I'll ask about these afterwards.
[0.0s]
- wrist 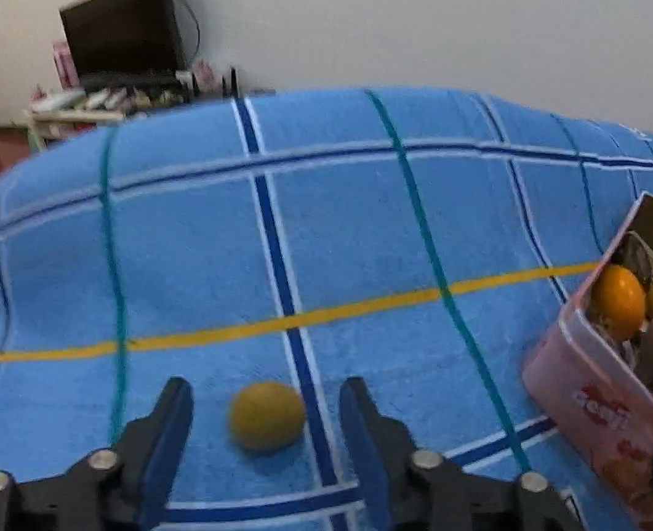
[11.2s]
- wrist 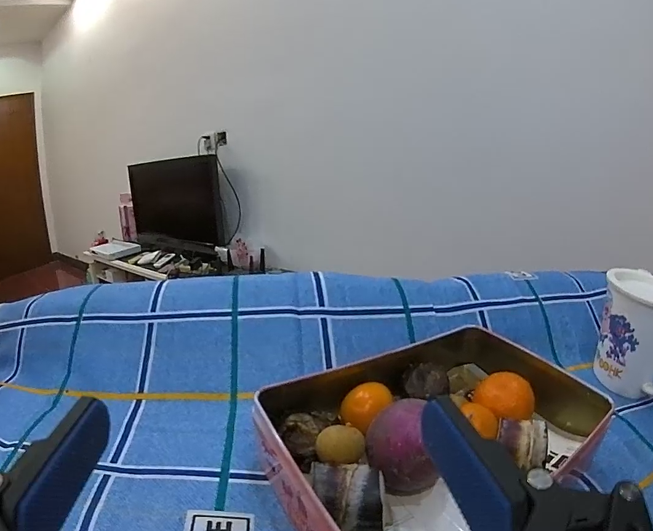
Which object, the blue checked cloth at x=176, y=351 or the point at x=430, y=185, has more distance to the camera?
The point at x=430, y=185 sits farther back.
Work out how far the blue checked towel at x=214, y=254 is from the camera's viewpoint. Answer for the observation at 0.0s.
Approximately 17.0 cm.
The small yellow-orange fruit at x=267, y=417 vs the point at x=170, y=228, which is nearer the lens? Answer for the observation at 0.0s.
Going with the small yellow-orange fruit at x=267, y=417.
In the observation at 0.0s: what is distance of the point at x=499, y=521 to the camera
6.4 cm from the camera.
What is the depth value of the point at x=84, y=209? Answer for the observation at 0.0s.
Its depth is about 16.2 cm.
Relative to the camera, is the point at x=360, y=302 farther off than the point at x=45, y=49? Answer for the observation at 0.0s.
no
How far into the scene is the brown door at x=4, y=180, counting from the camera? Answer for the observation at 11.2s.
The camera is 292.9 cm from the brown door at x=4, y=180.
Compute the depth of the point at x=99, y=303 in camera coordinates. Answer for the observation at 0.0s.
Roughly 15.7 cm from the viewpoint.
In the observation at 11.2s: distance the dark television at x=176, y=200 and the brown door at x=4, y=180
That's roughly 298.5 cm.
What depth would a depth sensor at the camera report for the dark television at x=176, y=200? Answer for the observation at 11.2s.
About 183.8 cm.
